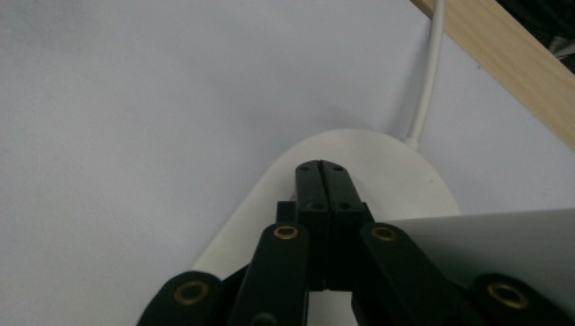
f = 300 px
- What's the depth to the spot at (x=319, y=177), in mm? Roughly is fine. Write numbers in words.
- Ninety-five millimetres
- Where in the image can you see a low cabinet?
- Low cabinet not found
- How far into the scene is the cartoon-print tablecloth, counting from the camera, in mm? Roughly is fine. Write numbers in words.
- Not in view
